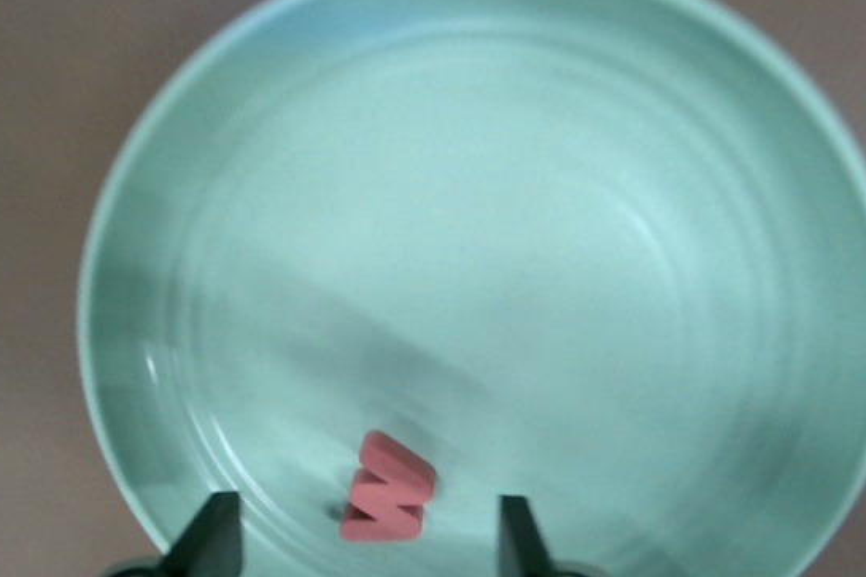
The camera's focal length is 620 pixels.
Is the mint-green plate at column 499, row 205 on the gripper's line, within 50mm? no
